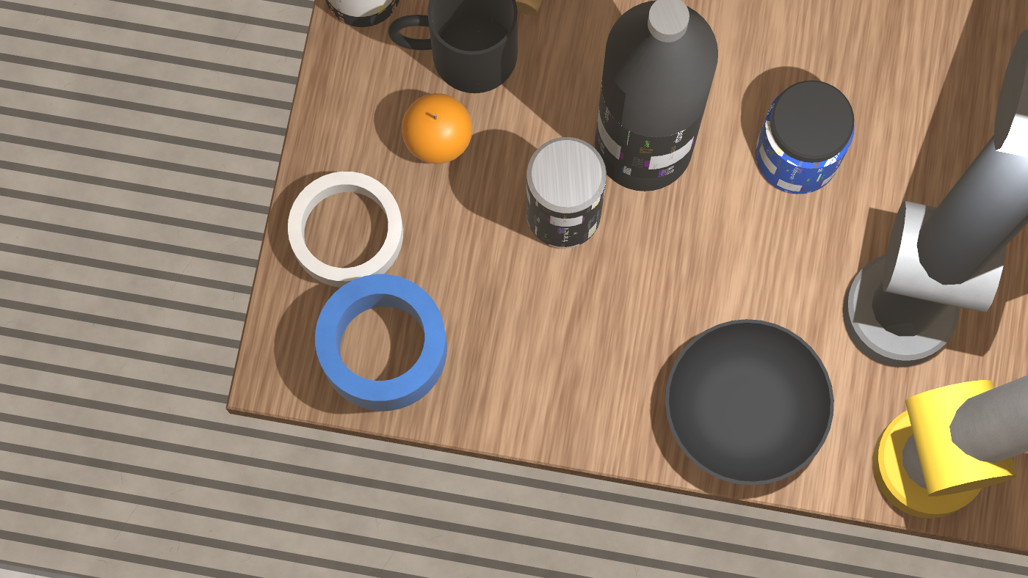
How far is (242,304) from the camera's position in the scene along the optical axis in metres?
2.40

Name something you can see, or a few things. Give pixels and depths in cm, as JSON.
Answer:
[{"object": "bowl", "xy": [750, 402], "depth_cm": 172.4}]

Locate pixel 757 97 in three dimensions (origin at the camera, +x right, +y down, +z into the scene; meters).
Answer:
(0.219, -0.173, 1.794)

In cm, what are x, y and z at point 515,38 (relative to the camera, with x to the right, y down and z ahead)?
(0.1, -21.8, 173.4)

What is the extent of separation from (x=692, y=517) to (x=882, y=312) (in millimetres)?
710

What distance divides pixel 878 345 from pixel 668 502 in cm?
68.1

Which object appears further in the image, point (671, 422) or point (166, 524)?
point (166, 524)

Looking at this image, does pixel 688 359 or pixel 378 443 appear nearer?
pixel 688 359

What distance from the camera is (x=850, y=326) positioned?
1719mm

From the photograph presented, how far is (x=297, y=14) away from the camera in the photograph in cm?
248.6

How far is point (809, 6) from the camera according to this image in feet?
5.95

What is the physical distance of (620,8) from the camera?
1814 mm

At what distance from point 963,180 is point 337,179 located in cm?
60.6

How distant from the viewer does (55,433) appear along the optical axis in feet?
7.75

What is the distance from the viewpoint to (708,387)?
172.7 centimetres

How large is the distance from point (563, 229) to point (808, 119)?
22.6 cm

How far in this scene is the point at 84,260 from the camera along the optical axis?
241.2 cm

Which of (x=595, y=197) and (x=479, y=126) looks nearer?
(x=595, y=197)
